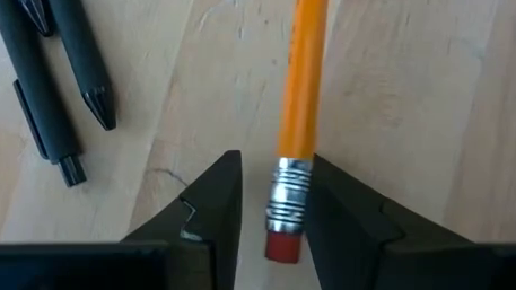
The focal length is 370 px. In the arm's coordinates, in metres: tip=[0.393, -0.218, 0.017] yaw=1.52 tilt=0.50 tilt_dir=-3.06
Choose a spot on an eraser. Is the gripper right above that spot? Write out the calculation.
Eraser: pixel (283, 247)
Going straight down, the gripper lands at: (270, 166)
Error right in the picture: about 0.002 m
Error up in the picture: about -0.018 m
Picture right, in the arm's axes = (cos(yaw), sin(yaw)) = (cos(1.52), sin(1.52)) = (0.051, 0.999)
Picture up, in the arm's axes = (-sin(yaw), cos(yaw)) = (-0.999, 0.051)
Move = error right * picture right + error up * picture up = 0.002 * (0.051, 0.999) + (-0.018) * (-0.999, 0.051) = (0.018, 0.001) m
New position = tip + move = (0.393, -0.218) + (0.018, 0.001) = (0.411, -0.217) m
Distance to move = sqrt(0.018^2 + 0.001^2) = 0.018 m
Lined up (within 0.02 m)? 0.018 < 0.02, so yes
